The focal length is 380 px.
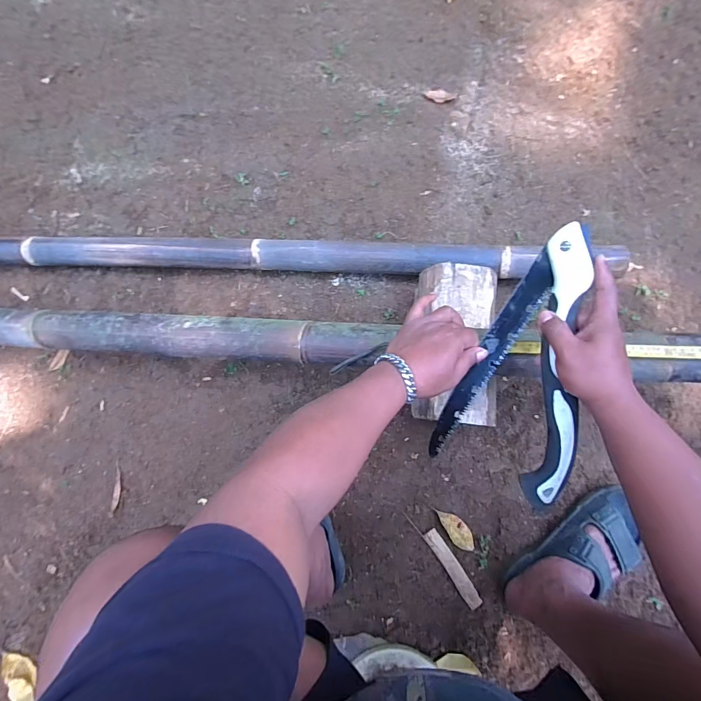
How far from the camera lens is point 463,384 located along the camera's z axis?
498 mm

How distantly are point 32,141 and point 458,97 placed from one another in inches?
38.10

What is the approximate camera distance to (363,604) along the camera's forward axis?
686 millimetres

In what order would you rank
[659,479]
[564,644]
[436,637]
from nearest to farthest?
[659,479] → [564,644] → [436,637]

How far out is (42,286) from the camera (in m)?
0.808

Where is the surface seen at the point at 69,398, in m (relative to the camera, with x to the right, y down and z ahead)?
(-0.568, 0.097, 0.773)

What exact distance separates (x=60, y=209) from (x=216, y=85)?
0.445 meters

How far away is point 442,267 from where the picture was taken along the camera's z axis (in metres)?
0.645

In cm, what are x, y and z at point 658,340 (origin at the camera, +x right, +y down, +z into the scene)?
(42.2, -1.3, 52.4)

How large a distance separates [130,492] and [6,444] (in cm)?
27.8

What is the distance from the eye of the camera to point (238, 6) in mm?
906

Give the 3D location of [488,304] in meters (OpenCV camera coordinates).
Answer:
(0.229, -0.077, 0.637)

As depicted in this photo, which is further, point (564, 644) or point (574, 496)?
point (574, 496)

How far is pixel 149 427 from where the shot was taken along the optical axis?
751mm

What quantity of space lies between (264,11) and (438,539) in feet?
3.992

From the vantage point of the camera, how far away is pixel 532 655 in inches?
25.63

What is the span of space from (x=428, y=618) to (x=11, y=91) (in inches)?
56.73

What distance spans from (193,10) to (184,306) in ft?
2.374

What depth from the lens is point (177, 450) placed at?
0.745 m

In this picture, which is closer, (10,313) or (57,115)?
(10,313)

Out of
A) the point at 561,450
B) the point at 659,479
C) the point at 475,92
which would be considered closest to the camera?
the point at 659,479

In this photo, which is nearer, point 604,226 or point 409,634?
point 409,634

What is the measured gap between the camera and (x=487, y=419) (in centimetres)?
61.3
